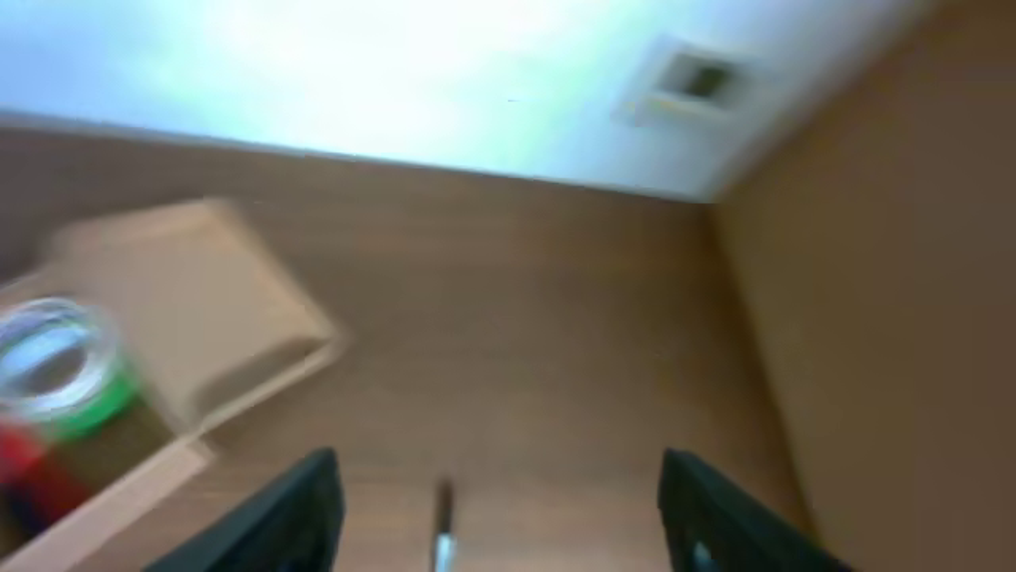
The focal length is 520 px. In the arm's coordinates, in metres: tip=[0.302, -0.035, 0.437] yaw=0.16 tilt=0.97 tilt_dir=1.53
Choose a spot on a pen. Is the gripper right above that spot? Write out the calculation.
Pen: pixel (442, 537)
Spot straight below the gripper: (365, 549)
Offset right in the picture ≈ 0.070 m
Offset up in the picture ≈ 0.011 m
Picture right, in the arm's axes = (cos(yaw), sin(yaw)) = (cos(0.16), sin(0.16)) = (0.987, 0.159)
Picture up, in the arm's axes = (-sin(yaw), cos(yaw)) = (-0.159, 0.987)
Move = offset right · picture right + offset up · picture up = 0.070 · (0.987, 0.159) + 0.011 · (-0.159, 0.987) = (0.067, 0.022) m
Target = tip + move = (0.302, -0.035) + (0.067, 0.022) = (0.369, -0.013) m
Distance to move = √(0.067² + 0.022²) = 0.071 m
Lined up (within 0.02 m)? 0.071 ≥ 0.02, so no
